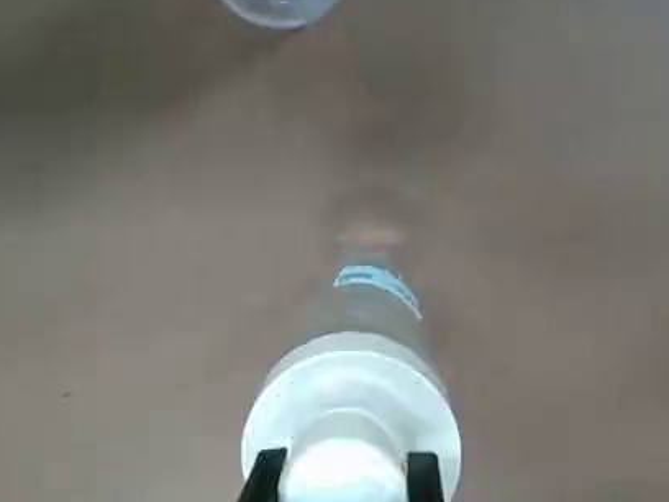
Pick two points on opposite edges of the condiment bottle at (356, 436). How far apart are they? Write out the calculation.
Real size ~ 6.0 cm
Endpoints: (263, 387), (454, 488)
Size in pixels = sqrt((454 - 263)**2 + (488 - 387)**2) = 216 px
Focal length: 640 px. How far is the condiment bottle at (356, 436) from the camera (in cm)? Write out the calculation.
Depth = focal length * real size / size in pixels = 640 * 6.0 / 216 = 17.8 cm
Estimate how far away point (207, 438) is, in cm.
43.4
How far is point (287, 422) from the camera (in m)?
0.174
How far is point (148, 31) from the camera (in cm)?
40.5
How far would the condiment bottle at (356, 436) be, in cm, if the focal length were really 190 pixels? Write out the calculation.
Depth = focal length * real size / size in pixels = 190 * 6.0 / 216 = 5.3 cm
